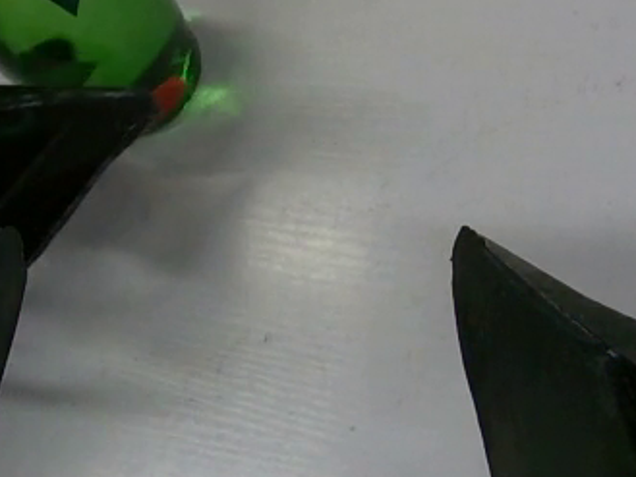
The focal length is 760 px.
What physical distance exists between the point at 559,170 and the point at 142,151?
0.17 metres

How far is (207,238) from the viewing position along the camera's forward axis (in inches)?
12.11

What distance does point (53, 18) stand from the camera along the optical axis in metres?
0.23

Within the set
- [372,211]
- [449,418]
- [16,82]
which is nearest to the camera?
[16,82]

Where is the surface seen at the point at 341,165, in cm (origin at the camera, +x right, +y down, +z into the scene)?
(0.9, -2.9, 30.1)

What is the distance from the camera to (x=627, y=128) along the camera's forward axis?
27.8 cm

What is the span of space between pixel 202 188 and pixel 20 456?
0.428ft

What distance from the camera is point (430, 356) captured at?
0.915ft

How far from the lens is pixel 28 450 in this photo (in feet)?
1.01

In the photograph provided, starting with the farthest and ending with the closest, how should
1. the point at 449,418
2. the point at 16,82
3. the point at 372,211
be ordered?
the point at 372,211, the point at 449,418, the point at 16,82

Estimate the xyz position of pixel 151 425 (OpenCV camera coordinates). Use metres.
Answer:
(-0.064, 0.072, 0.298)

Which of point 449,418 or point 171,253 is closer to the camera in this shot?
point 449,418

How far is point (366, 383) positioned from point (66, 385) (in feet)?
0.40

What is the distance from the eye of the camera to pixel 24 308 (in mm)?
320

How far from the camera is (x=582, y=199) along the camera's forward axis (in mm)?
277

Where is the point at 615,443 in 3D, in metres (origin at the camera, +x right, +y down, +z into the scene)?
(0.030, 0.021, 0.082)

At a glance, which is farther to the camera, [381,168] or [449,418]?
[381,168]

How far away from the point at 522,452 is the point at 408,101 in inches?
8.06

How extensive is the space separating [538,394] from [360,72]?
0.22 meters

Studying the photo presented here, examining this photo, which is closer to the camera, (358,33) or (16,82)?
(16,82)

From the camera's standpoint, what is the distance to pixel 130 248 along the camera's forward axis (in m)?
0.32

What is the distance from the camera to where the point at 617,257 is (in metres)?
0.27

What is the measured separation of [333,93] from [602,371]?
9.26 inches
